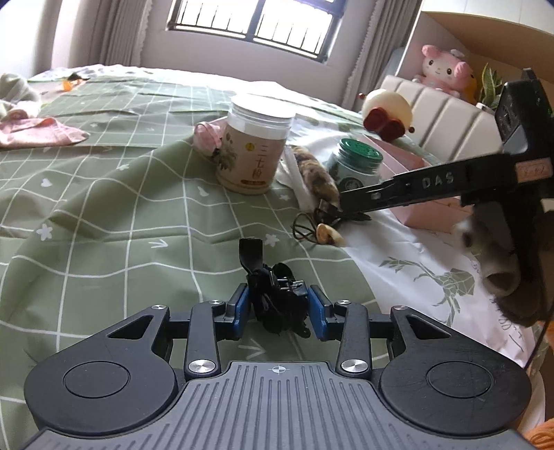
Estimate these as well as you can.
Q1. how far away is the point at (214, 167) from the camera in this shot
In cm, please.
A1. 31.1 cm.

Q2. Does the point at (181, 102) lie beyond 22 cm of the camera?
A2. Yes.

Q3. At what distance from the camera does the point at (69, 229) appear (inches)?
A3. 5.7 in.

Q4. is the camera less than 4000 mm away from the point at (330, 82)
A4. Yes.

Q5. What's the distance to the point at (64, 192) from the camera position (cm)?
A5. 18.3 cm.

